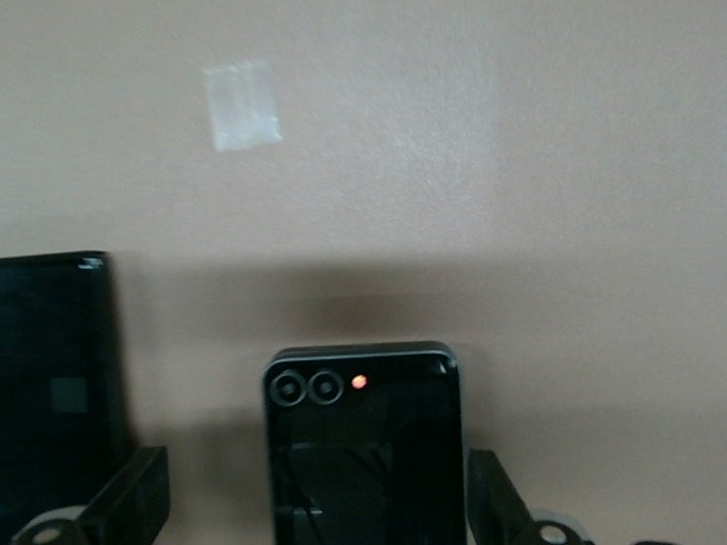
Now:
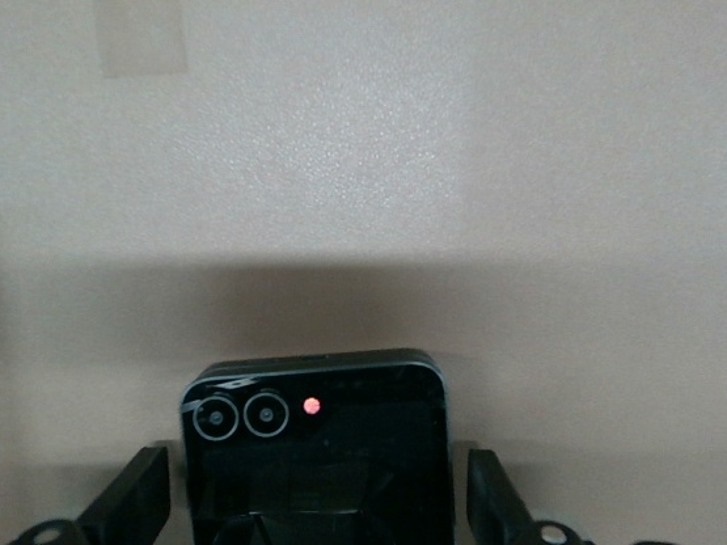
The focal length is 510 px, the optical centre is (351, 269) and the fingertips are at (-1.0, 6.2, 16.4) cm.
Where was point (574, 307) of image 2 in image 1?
[583, 293]
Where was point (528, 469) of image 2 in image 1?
[539, 440]
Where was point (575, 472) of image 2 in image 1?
[577, 443]
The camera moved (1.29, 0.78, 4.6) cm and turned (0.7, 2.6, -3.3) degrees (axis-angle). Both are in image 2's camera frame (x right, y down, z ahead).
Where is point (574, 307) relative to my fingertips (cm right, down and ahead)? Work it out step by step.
Match in image 1: (583, 293)
Lens distortion: small
Without the rotation = (583, 293) rotated by (-0.7, -2.6, 3.3) degrees = (554, 311)
Shift in x = 554 - 574 = -20 px
Pixels from centre = 554 - 351 = 203 px
Depth = (focal length · move right - pixels from centre · move ahead) / shift = (510 · 1.29 - 203 · 4.6) / (-20) = (657.9 - 933.8) / (-20) = -275.9 / (-20) = 13.8 cm
Right of the camera = (x - centre x) · depth / focal length = (574 - 351) · 13.8 / 510 = 6.0 cm
Down from the camera = (y - centre y) · depth / focal length = (307 - 269) · 13.8 / 510 = 1.0 cm
Offset = (right, down, depth) - fingertips = (6.0, 1.0, 13.8) - (-1.0, 6.2, 16.4) = (7.0, -5.2, -2.6) cm
Between the fingers? no
